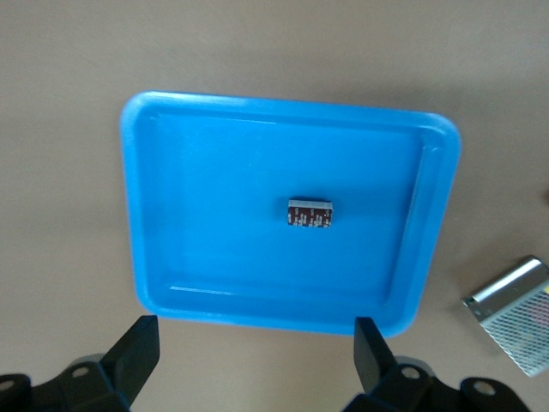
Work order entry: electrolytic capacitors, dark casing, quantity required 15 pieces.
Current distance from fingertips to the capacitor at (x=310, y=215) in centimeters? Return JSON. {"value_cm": 19.7}
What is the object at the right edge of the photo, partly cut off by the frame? It is a metallic, box-like item with a perforated or mesh-patterned face.
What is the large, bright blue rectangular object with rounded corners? A shallow tray.
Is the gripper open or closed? The gripper is open.
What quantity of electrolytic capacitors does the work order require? 15 pieces.
